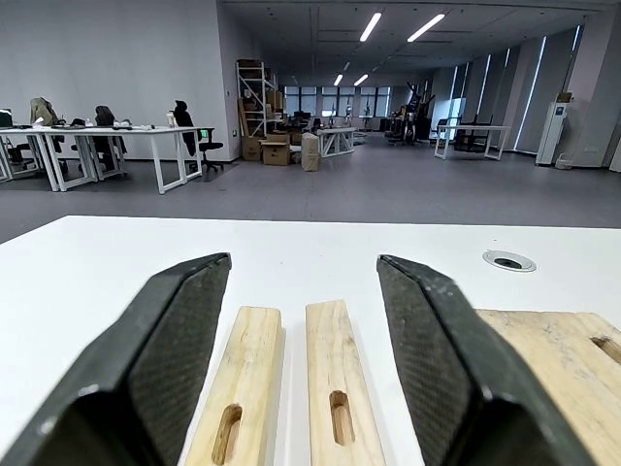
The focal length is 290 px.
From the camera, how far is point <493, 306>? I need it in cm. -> 29.4 cm.
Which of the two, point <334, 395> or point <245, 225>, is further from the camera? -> Point <245, 225>.
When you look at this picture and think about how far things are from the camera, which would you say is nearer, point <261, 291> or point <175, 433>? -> Point <175, 433>.
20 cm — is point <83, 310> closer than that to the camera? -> No.
